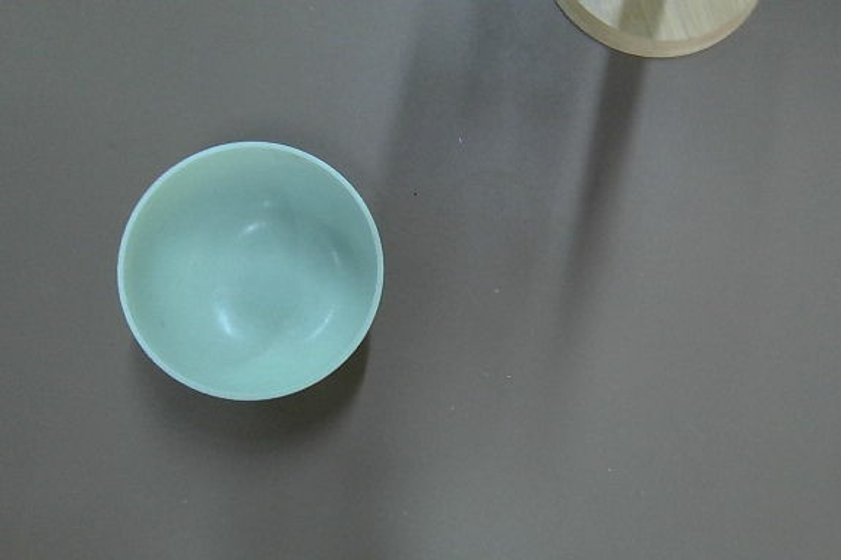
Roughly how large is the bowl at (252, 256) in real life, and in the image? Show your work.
Actual span ≈ 13.4 cm
Edges: (117, 271), (382, 271)
Span in the image = 382 − 117 = 265 px
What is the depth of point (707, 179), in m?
0.423
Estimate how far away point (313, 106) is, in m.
0.414
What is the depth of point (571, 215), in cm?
41.7
